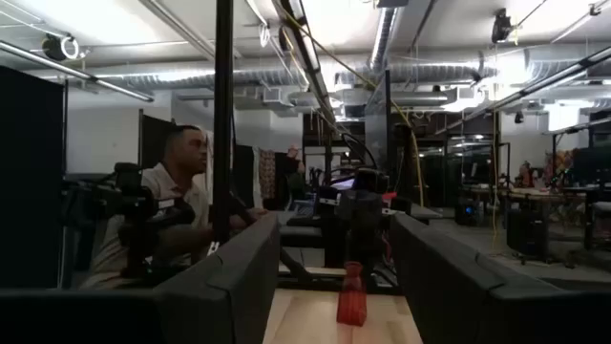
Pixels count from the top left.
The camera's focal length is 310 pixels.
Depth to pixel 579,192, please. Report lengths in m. 4.017 m, roughly.
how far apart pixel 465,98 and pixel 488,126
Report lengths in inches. Roughly 26.1 in in a straight line.
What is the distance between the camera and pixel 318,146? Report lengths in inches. 219.2 in, roughly.
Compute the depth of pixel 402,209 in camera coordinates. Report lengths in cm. Somewhere near 60.8 cm.
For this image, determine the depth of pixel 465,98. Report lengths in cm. Approximately 525.2 cm.
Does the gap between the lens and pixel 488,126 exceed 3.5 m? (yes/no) yes
